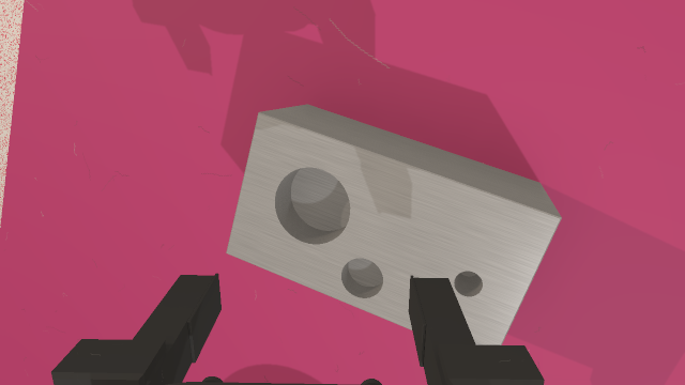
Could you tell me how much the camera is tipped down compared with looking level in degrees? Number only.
69

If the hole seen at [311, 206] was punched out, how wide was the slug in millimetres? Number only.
35

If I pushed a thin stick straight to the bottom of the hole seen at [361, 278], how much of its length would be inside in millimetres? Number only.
12

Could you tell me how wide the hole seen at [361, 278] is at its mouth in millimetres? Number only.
19

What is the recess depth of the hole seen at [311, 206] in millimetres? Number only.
19

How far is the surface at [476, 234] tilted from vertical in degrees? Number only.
90

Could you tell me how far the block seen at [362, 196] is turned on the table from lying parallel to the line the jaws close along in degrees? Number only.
16

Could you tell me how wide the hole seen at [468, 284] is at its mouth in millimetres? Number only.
11

